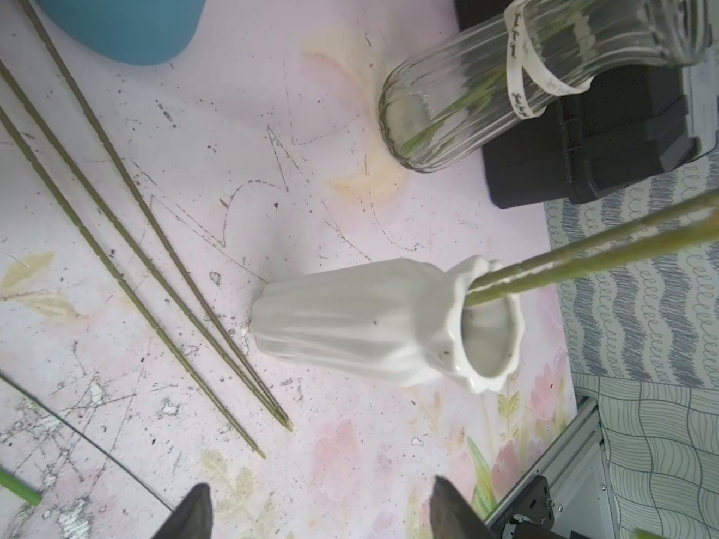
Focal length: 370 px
Which way would you flick the white vase at pixel [378, 321], right or left from the camera's view, to widen its gap to the blue vase at pixel [131, 19]?
Answer: right
Interpolating halfway from the white vase at pixel [378, 321] toward the blue vase at pixel [131, 19], is the new point to the left or right of where you started?
Answer: left
